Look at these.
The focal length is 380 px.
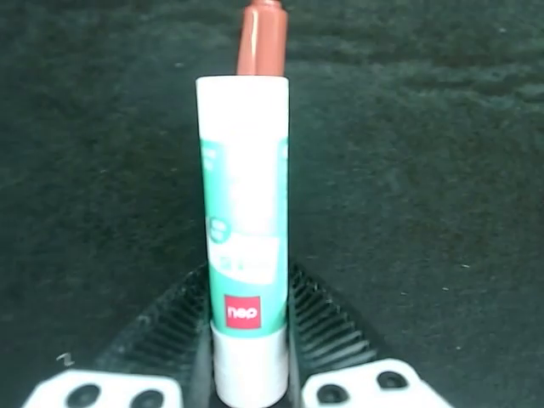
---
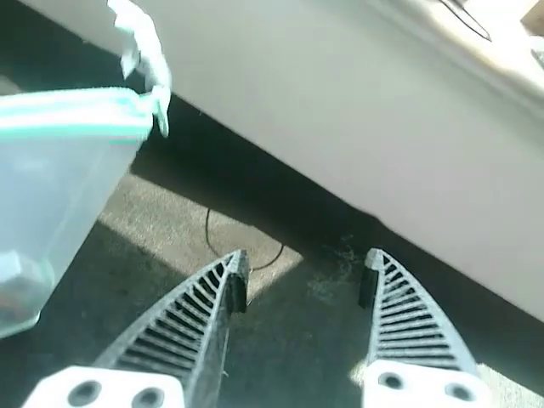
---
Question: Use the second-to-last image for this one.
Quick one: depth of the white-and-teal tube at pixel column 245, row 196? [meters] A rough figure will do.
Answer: approx. 0.10 meters

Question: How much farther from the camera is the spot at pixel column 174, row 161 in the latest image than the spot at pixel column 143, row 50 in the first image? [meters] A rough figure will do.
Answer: 0.37 meters

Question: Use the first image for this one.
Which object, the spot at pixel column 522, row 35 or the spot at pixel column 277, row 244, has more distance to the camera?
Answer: the spot at pixel column 522, row 35

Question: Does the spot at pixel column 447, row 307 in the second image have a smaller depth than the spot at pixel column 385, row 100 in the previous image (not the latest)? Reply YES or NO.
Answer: NO

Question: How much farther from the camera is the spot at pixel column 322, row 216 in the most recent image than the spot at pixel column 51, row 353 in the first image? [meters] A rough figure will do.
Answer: 0.38 meters

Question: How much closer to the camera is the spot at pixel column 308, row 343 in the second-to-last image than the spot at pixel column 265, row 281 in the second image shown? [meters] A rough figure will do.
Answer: 0.34 meters

